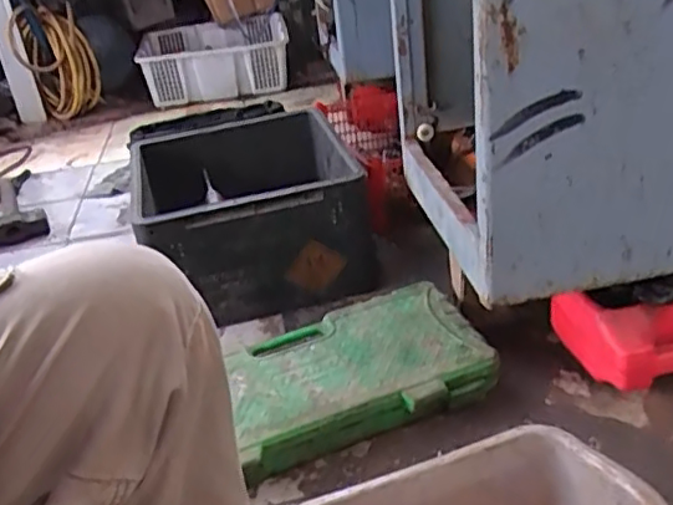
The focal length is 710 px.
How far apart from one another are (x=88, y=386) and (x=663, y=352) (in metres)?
0.727

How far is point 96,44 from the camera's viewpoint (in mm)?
2041

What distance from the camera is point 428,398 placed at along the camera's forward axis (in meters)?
0.897

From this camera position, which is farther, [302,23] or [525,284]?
[302,23]

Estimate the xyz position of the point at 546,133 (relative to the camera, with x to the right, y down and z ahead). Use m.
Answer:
(0.216, -0.122, 0.730)

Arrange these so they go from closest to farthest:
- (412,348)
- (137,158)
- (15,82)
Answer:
(412,348) < (137,158) < (15,82)

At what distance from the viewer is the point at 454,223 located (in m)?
0.901

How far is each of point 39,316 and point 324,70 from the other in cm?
186.6

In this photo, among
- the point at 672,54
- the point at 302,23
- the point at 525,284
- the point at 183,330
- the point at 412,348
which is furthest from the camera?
the point at 302,23

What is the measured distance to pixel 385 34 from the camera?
144.5 cm

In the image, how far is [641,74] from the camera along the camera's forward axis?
68.6 cm

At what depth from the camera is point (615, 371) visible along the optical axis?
35.42 inches

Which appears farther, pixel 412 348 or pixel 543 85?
pixel 412 348

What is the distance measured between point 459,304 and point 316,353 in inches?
9.38

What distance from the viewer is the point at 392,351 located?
3.053 feet

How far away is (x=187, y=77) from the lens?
2053 mm

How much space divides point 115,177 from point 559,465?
1278mm

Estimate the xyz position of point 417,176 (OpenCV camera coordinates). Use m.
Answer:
(0.117, -0.111, 1.031)

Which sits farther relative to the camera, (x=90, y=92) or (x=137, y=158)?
(x=90, y=92)

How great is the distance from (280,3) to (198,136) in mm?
910

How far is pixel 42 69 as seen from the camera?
6.349 feet

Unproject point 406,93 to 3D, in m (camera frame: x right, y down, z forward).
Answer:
(0.102, -0.232, 1.041)

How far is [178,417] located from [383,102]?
1333 mm
